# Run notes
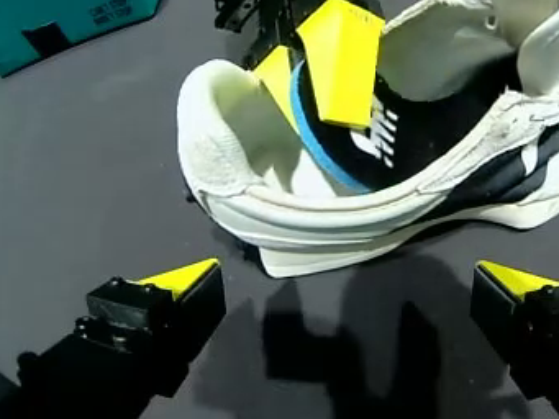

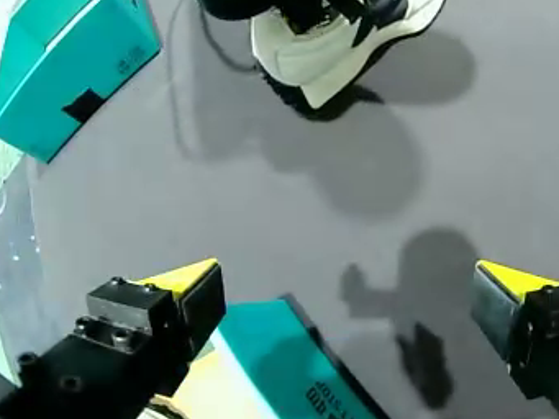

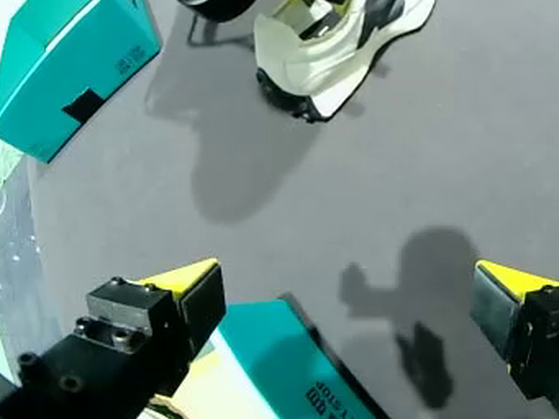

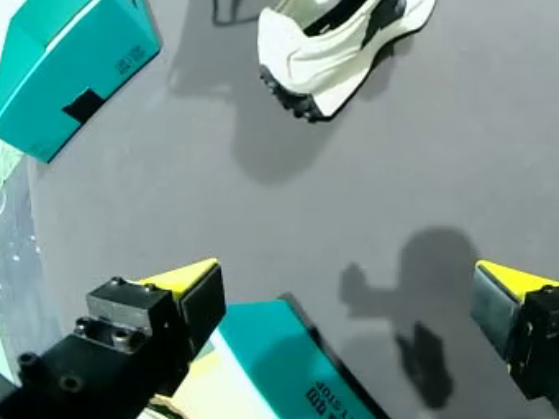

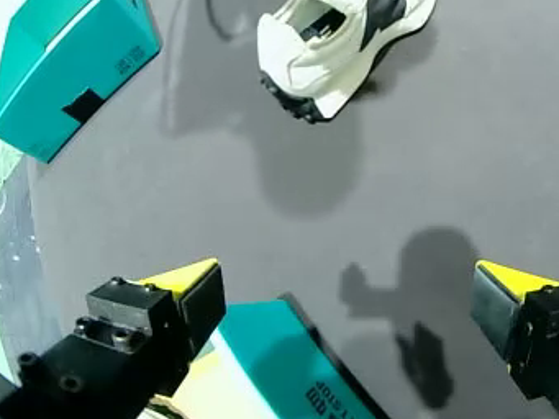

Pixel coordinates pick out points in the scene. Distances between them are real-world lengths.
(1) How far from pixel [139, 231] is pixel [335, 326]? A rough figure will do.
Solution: about 26 cm
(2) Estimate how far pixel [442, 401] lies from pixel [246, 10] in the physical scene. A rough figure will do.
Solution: about 53 cm
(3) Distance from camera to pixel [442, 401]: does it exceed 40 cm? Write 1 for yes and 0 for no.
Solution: 0
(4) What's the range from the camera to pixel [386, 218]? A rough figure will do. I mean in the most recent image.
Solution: about 31 cm
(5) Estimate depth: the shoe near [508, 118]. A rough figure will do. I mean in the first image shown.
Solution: about 9 cm
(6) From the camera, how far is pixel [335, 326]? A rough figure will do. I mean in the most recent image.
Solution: about 31 cm
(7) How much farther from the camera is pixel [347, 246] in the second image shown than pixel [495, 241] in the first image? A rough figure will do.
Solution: 14 cm
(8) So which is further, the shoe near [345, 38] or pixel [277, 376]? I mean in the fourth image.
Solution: the shoe near [345, 38]
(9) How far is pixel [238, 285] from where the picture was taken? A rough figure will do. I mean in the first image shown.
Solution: about 21 cm
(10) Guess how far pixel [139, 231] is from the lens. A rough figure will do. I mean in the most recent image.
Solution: about 41 cm
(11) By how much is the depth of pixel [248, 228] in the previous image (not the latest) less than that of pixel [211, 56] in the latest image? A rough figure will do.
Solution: 7 cm
